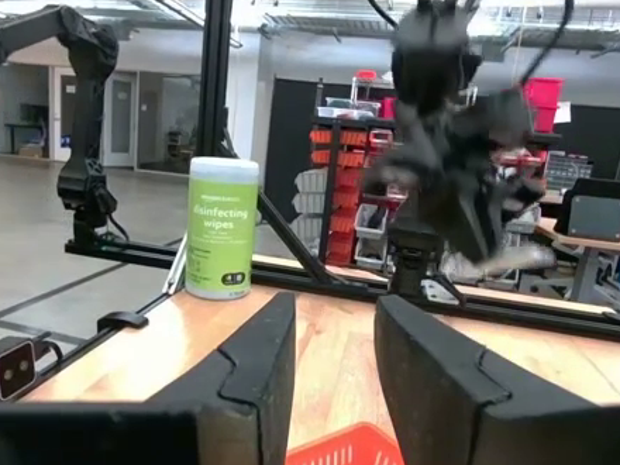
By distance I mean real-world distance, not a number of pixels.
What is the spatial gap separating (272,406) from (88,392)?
0.438m

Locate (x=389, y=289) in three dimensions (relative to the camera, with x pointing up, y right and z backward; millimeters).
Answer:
(-95, 132, -773)

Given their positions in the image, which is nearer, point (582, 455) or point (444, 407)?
point (582, 455)

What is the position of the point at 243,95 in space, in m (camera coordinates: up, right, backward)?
(1.506, -0.737, -4.979)

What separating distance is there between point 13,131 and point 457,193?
6.109 meters

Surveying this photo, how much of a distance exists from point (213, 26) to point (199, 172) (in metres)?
0.247

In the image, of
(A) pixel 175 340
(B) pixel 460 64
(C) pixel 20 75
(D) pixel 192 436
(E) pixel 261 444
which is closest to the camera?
(D) pixel 192 436

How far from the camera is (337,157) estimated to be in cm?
260.5

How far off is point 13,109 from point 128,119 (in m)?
1.376

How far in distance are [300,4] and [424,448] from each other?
18.047 ft

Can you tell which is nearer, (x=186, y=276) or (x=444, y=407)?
(x=444, y=407)

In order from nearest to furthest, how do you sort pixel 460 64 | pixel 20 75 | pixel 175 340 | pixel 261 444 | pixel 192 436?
pixel 192 436 → pixel 261 444 → pixel 460 64 → pixel 175 340 → pixel 20 75

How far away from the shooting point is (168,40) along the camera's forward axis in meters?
5.085

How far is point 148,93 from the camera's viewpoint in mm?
5151

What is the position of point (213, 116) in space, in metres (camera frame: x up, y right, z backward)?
(0.193, -0.160, -0.750)

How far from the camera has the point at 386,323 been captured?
0.313 ft

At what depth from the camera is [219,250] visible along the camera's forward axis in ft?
2.234

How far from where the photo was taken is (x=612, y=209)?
89.50 inches

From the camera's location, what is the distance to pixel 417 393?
7.9 cm

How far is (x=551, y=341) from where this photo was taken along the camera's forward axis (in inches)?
27.43

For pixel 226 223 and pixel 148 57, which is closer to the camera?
pixel 226 223

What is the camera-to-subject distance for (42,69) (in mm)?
5078

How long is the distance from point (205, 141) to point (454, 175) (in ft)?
1.579
